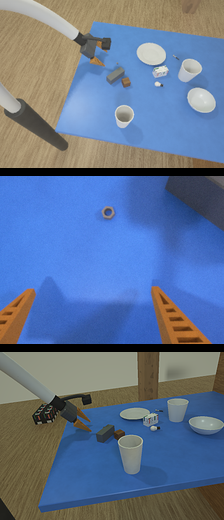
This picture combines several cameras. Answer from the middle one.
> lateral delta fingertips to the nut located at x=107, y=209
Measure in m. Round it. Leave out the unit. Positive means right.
0.01
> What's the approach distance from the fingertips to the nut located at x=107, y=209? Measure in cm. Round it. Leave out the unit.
5
